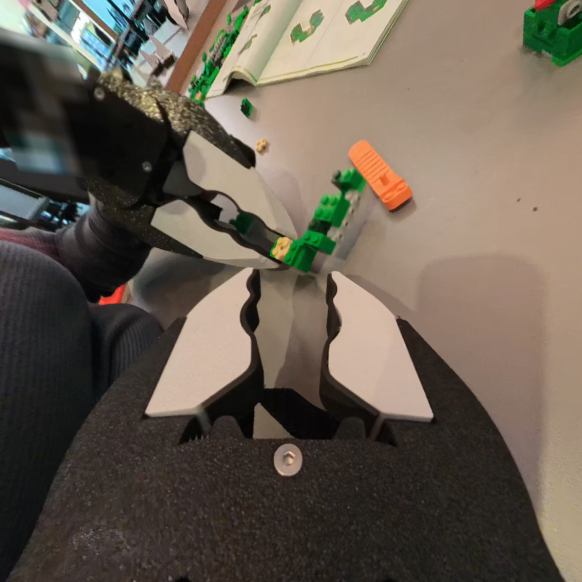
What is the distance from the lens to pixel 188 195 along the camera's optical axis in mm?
182

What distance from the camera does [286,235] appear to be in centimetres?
17.1

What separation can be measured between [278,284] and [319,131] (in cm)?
15.0

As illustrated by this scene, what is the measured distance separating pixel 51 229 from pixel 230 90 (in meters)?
0.796

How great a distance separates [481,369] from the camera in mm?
107

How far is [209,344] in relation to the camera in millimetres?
80

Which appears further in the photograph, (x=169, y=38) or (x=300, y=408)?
(x=169, y=38)

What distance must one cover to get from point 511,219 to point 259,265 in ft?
0.474

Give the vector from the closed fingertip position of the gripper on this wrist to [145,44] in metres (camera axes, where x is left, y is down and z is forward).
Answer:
(0.581, -0.970, 0.828)

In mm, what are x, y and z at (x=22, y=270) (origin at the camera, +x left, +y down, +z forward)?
(207, -16, 188)

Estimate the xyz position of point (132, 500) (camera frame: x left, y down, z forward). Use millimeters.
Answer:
(28, 37, 44)

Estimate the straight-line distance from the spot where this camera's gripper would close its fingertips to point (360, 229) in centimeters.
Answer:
6.2

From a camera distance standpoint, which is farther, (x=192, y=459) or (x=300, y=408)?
(x=300, y=408)

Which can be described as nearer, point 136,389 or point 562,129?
point 136,389

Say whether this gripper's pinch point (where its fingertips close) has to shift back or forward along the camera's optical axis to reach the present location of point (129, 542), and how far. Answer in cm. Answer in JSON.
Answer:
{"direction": "back", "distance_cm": 10.4}

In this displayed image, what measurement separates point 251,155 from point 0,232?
11.84 inches

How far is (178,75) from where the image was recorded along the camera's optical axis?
604mm

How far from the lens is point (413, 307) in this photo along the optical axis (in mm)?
132

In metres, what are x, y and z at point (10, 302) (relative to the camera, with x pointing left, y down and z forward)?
(0.193, 0.008, 0.168)

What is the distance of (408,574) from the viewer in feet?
0.121

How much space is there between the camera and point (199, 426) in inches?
2.47

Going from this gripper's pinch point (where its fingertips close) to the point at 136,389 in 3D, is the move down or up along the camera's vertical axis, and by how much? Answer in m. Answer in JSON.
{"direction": "down", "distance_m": 0.037}

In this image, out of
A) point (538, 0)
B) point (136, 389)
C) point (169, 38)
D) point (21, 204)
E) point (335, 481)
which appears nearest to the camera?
point (335, 481)

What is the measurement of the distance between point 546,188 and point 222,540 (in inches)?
6.75

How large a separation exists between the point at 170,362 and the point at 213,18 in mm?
873

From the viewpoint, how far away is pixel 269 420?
0.547ft

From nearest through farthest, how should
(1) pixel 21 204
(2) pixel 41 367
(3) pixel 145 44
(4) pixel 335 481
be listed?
1. (4) pixel 335 481
2. (2) pixel 41 367
3. (1) pixel 21 204
4. (3) pixel 145 44
